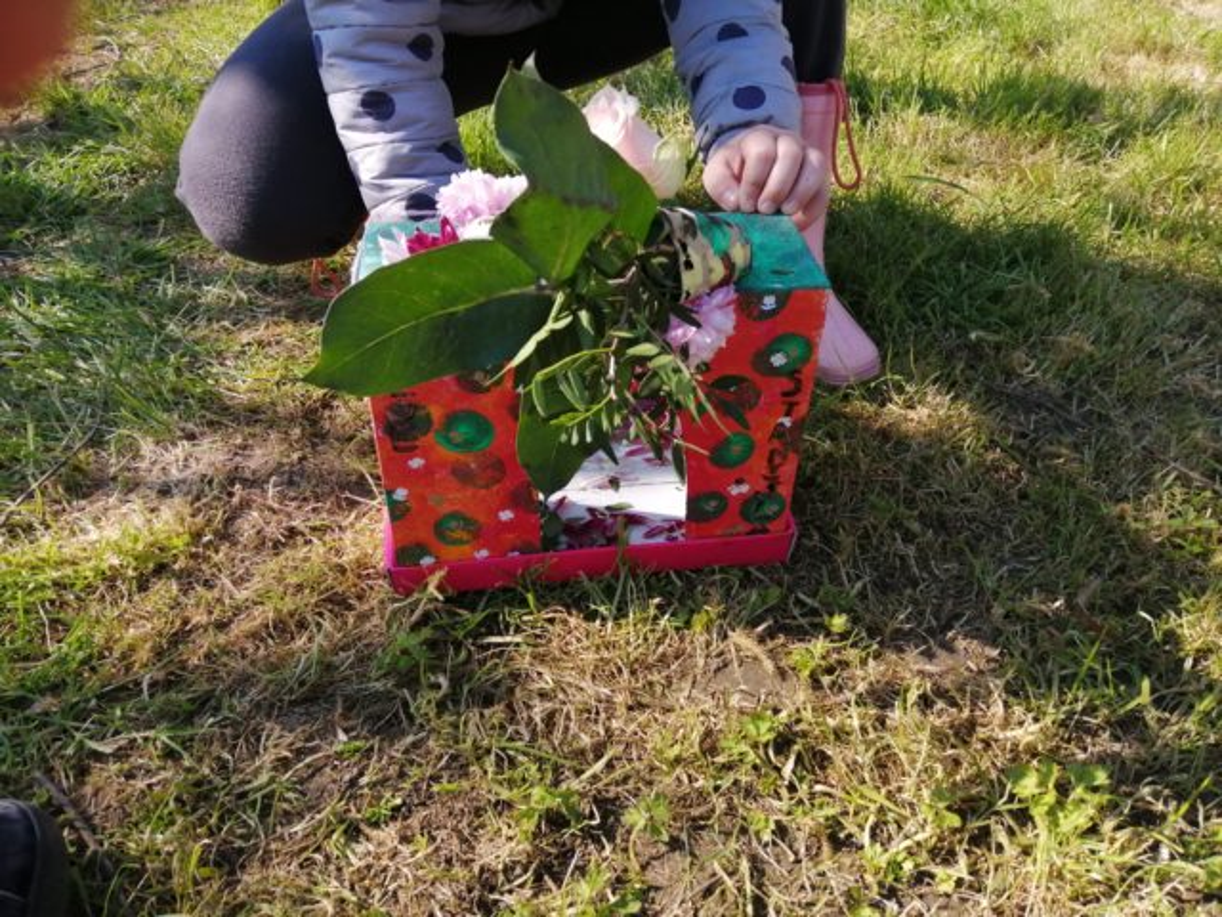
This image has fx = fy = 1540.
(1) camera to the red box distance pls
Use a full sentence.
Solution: Looking through the camera, the red box is about 926 millimeters away.
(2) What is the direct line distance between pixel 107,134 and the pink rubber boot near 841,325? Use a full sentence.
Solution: The segment joining pixel 107,134 and the pink rubber boot near 841,325 has a length of 745 millimeters.
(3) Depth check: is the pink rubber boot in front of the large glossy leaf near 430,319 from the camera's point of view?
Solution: no
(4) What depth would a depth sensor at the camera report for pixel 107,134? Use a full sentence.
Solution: Pixel 107,134 appears at a camera distance of 1458 millimeters.
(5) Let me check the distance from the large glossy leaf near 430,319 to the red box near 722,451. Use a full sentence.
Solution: The distance from the large glossy leaf near 430,319 to the red box near 722,451 is 231 millimeters.
